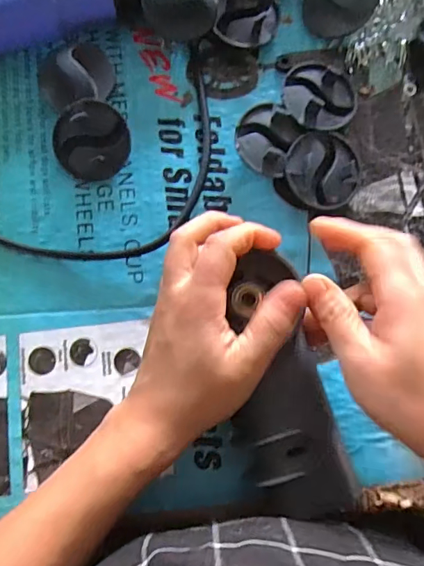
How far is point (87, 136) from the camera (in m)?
0.333
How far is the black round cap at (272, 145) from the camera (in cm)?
34.1
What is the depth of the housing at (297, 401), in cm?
28.6
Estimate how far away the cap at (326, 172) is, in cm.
33.9
